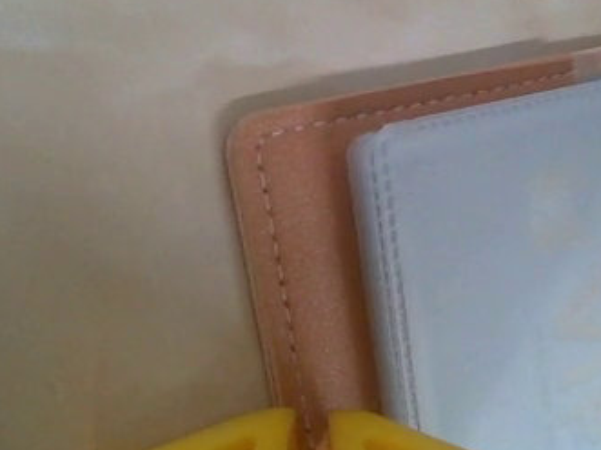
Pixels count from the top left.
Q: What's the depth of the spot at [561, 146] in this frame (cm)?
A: ~10.7 centimetres
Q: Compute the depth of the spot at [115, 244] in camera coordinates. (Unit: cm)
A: ~8.3 centimetres
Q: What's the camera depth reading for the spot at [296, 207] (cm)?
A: ~9.3 centimetres
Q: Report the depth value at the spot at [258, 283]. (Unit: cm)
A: ~9.2 centimetres
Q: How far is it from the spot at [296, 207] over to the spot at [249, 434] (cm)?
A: ~2.9 centimetres
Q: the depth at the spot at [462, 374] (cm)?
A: ~10.1 centimetres
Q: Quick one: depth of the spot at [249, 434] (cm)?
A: ~8.3 centimetres
